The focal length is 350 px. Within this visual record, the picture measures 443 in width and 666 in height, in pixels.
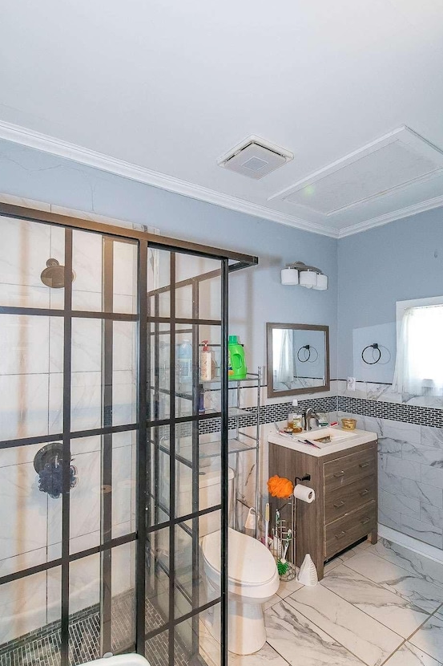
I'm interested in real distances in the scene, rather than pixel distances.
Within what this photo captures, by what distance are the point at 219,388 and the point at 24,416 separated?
0.76m

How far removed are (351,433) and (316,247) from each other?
5.16 ft

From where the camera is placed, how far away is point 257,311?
2.62m

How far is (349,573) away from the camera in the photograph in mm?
2370

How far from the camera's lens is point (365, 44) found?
3.97ft

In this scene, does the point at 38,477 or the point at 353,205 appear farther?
the point at 353,205

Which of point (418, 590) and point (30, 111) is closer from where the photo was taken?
point (30, 111)

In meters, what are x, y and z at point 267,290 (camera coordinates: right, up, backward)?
(0.35, 0.32, -2.69)

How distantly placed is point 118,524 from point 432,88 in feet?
6.73

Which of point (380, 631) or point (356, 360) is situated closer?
point (380, 631)

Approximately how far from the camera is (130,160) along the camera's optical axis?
1.93 m

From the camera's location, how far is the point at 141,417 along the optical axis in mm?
1295

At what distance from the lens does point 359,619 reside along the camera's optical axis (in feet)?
6.47

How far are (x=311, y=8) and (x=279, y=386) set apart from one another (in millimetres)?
2171

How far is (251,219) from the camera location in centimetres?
259

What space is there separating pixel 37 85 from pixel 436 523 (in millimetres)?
3420

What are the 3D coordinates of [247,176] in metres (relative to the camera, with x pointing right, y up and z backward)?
(0.15, 0.92, -2.10)

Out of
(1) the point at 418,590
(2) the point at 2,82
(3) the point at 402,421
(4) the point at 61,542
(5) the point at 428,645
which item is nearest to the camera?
(4) the point at 61,542

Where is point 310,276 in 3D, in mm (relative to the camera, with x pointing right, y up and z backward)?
(696, 439, -2770)

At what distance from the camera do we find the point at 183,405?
143 cm

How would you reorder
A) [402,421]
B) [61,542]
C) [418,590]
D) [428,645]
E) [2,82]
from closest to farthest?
1. [61,542]
2. [2,82]
3. [428,645]
4. [418,590]
5. [402,421]

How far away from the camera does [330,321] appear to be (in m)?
3.15

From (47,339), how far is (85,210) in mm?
977
